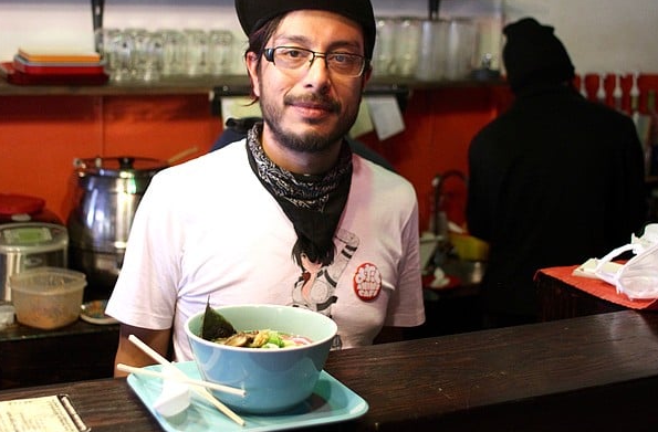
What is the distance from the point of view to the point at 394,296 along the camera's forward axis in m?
2.19

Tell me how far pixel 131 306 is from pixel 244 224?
260 mm

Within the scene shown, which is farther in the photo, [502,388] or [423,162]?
[423,162]

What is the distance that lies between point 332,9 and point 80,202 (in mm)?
1851

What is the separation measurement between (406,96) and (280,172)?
2413 mm

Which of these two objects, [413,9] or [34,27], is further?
[413,9]

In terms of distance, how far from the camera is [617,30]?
17.1ft

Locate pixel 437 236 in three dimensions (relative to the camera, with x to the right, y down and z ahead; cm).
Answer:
(47, 9, 456)

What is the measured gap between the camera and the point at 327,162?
6.71ft

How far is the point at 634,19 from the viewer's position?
17.3 feet

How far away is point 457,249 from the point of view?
4.63 m

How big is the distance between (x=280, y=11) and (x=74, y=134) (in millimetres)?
2079

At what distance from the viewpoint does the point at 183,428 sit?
1257 mm

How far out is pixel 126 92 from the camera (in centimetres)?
367

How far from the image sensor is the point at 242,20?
2.06m

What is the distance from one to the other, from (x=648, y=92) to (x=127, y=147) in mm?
2769

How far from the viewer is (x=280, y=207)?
2002mm

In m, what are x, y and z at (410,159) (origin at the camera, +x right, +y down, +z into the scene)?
(0.36, -0.25, 4.67)

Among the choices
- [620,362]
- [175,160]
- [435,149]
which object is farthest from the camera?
[435,149]

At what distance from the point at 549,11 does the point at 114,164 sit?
2.31 metres

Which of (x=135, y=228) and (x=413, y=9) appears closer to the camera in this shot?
(x=135, y=228)

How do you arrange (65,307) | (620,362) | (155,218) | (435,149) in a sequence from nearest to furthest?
(620,362)
(155,218)
(65,307)
(435,149)

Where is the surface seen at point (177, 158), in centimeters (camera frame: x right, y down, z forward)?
(-58, -22, 404)
